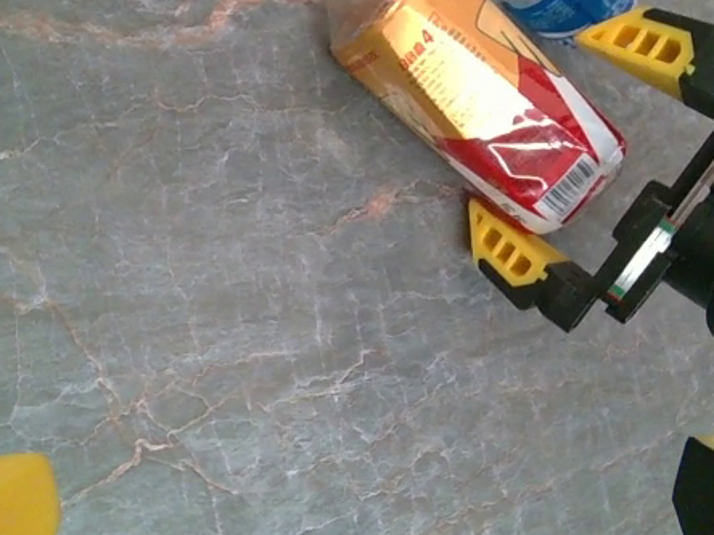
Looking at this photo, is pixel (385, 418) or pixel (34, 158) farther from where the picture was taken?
pixel (385, 418)
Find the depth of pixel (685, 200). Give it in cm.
26.5 cm
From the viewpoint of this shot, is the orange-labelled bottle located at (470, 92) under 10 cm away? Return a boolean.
false
